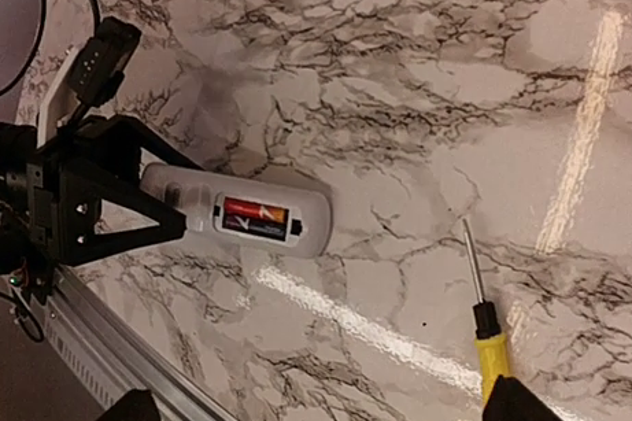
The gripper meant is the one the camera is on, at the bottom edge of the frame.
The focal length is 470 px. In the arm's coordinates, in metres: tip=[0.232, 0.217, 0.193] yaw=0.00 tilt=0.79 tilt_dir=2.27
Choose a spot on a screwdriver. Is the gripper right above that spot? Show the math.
Screwdriver: at (490, 335)
Spot straight below the gripper: (496, 295)
Error right in the image: about 0.000 m
Error up in the image: about -0.020 m
Image right, in the arm's axes = (cos(yaw), sin(yaw)) = (cos(0.00), sin(0.00)) = (1.000, 0.000)
Image up, in the arm's axes = (-sin(yaw), cos(yaw)) = (0.000, 1.000)
Move = error right * image right + error up * image up = 0.000 * (1.000, 0.000) + (-0.020) * (0.000, 1.000) = (0.000, -0.020) m
Target = tip + move = (0.232, 0.217) + (0.000, -0.020) = (0.232, 0.197) m
Length of the move = sqrt(0.000^2 + (-0.020)^2) = 0.02000 m
Lined up (within 0.02 m)? 0.02000 >= 0.02, so no
